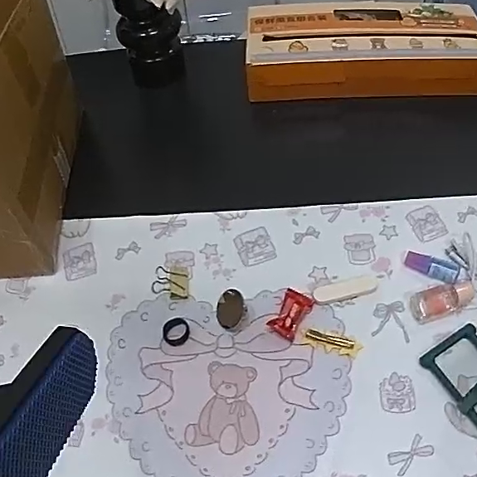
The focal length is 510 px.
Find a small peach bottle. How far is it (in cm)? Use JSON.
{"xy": [435, 302], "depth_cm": 46.8}
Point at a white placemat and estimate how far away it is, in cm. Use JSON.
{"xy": [227, 467], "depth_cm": 38.5}
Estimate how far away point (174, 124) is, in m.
0.643
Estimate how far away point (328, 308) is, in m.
0.483
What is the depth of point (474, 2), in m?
0.886
